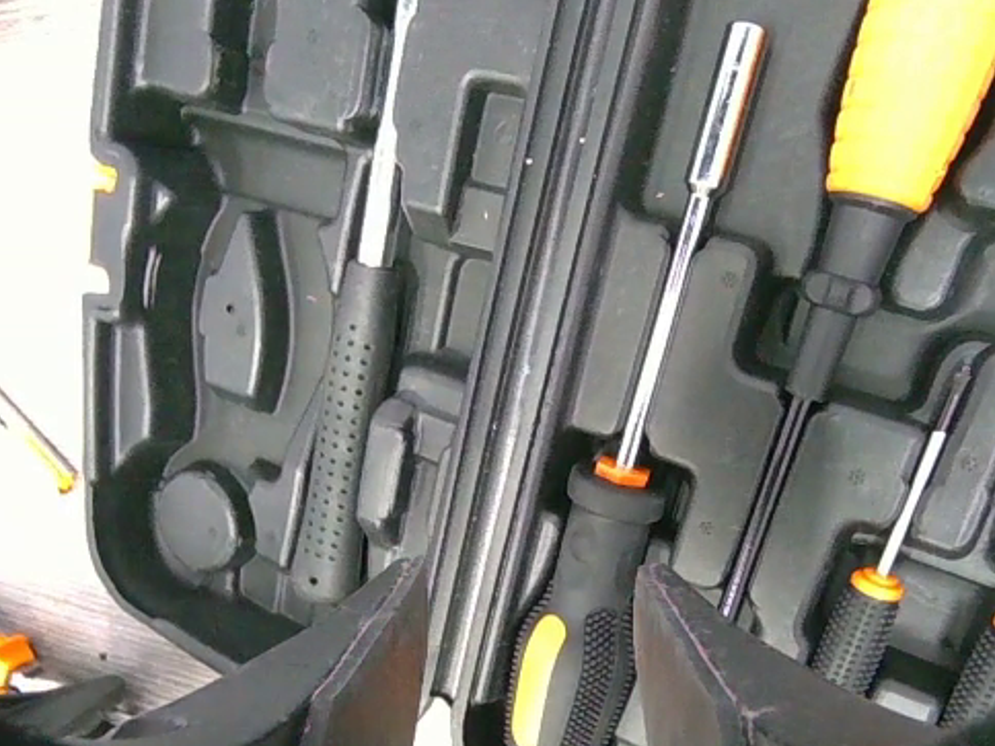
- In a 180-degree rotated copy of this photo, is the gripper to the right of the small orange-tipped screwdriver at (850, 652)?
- yes
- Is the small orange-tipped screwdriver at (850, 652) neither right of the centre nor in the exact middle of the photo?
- no
